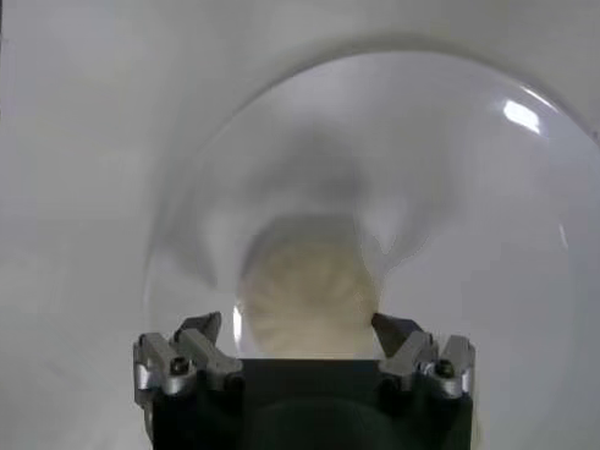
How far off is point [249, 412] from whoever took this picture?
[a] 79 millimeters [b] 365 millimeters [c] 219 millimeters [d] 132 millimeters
[d]
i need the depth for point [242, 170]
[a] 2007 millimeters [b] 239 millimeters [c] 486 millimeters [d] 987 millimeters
[b]
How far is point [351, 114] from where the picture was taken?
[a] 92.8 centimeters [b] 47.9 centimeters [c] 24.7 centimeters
[c]
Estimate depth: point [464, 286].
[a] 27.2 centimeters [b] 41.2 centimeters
[a]
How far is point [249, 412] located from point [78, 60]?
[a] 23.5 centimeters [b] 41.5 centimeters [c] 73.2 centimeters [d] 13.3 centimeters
[a]
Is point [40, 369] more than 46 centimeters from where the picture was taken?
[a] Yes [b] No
[b]
